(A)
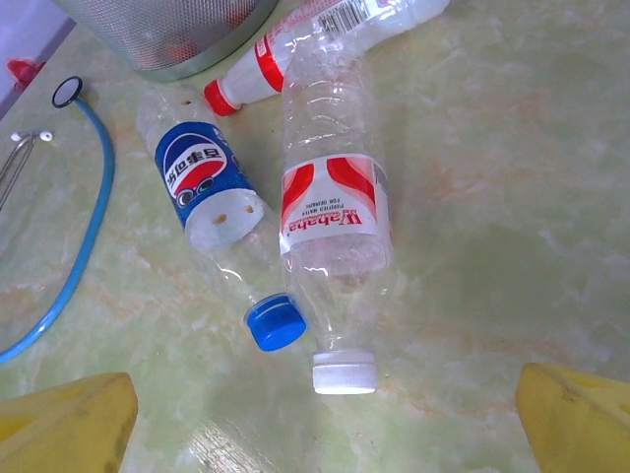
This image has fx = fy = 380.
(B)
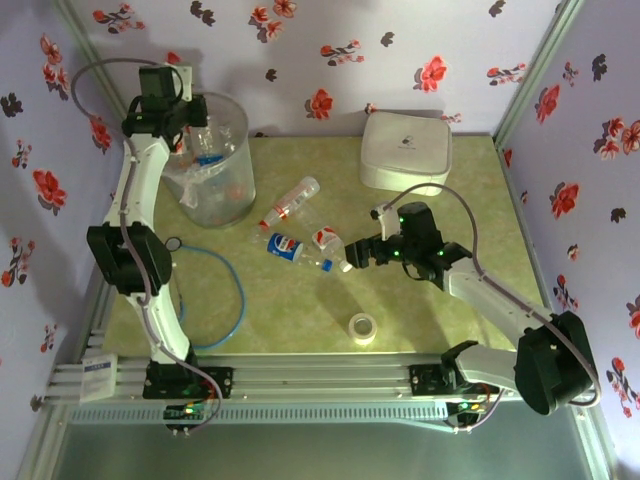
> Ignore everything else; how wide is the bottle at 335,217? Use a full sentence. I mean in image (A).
The width of the bottle at 335,217 is 2.3 in.
